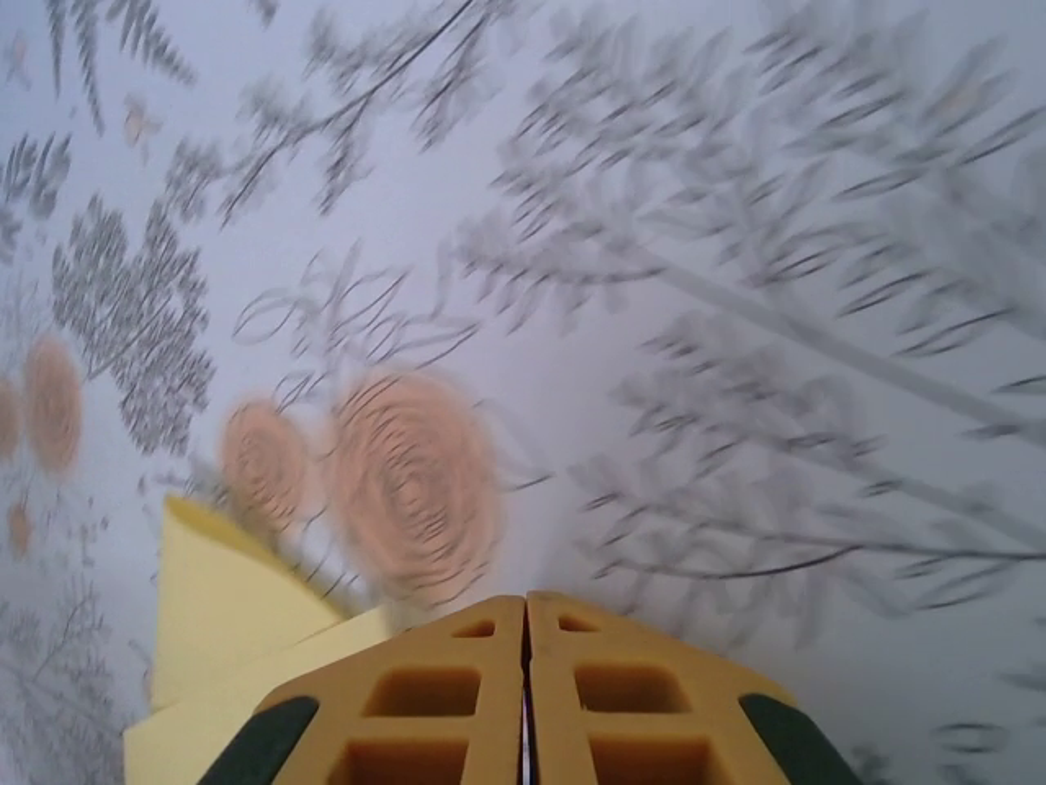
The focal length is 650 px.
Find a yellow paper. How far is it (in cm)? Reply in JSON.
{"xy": [234, 605], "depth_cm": 13.4}
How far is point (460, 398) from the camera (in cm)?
10.1
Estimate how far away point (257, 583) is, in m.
0.129
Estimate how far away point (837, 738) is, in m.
0.072
